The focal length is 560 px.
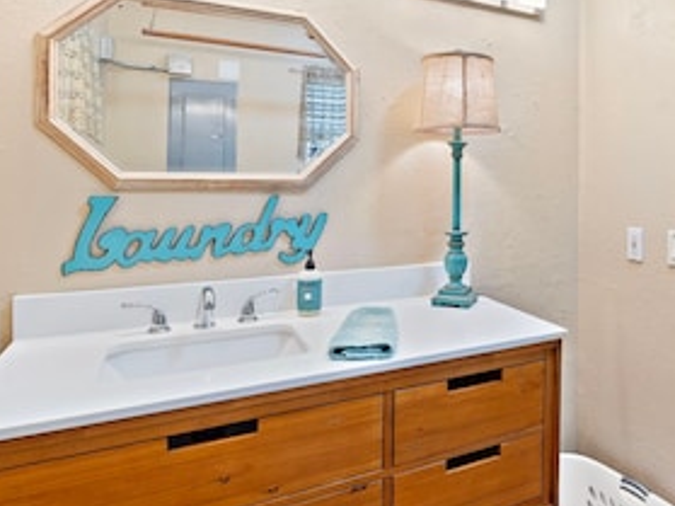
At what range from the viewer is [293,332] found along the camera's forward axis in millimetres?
1558

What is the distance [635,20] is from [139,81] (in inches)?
60.4

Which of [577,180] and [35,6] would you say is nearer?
[35,6]

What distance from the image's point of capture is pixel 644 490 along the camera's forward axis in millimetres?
1683

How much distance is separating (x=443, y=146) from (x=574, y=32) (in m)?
0.74

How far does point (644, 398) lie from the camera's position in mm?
1759

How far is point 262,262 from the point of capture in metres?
1.73

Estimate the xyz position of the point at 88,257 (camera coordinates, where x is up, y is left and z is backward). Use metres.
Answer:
(0.01, 0.57, -1.63)

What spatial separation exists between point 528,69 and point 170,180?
48.6 inches

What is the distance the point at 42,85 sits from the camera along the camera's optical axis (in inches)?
61.6

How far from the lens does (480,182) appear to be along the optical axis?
1.89 m

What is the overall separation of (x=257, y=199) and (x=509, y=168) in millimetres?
861

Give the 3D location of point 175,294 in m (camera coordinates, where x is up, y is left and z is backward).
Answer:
(-0.09, 0.38, -1.66)

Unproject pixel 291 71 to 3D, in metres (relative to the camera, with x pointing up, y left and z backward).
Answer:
(0.54, 0.11, -1.69)

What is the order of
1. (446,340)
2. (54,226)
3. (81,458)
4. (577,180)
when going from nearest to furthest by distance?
1. (81,458)
2. (446,340)
3. (54,226)
4. (577,180)

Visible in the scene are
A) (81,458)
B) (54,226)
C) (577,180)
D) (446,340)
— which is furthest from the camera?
(577,180)

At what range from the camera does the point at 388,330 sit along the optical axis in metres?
1.41

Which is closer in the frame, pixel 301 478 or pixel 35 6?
pixel 301 478

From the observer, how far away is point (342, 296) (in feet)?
5.88

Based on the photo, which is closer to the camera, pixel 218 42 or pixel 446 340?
pixel 446 340

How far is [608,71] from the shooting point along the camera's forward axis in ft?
5.91

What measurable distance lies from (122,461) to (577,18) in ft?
6.38

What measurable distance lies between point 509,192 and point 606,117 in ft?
1.52
